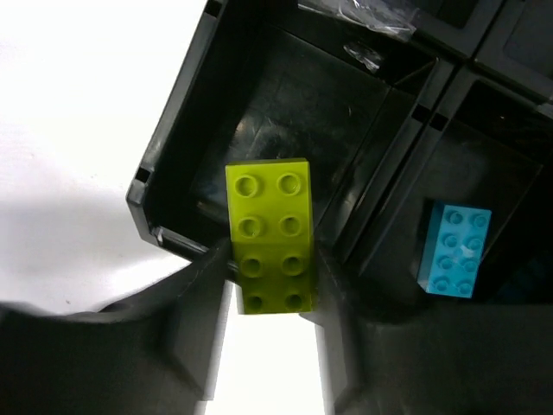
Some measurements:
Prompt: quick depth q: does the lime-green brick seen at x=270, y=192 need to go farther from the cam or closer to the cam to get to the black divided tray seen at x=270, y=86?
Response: farther

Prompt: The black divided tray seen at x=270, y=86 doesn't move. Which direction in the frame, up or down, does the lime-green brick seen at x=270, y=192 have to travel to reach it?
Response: up

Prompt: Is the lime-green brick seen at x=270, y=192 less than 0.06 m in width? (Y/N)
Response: Y

